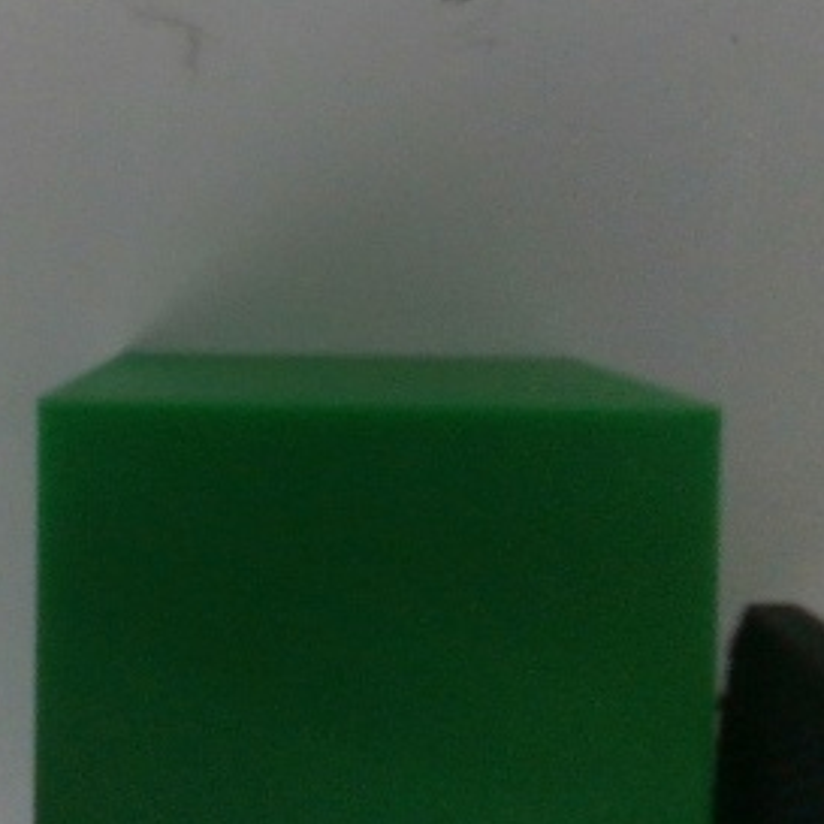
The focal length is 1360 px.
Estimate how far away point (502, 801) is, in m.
0.11
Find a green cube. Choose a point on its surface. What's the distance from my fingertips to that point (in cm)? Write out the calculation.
Where the fingertips would meet: at (326, 695), depth ≈ 11.9 cm
Green cube: at (375, 641), depth ≈ 10.6 cm
Ahead = object depth - fingertip depth = 10.6 - 11.9 = -1.3 cm
Right of the fingertips ≈ 0.3 cm
Down from the fingertips ≈ -0.7 cm
Straight-line distance = √(ahead² + right² + down²) = √((-1.3)² + 0.3² + (-0.7)²) = 1.5 cm
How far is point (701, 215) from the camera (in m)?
0.16
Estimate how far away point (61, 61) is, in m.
0.16
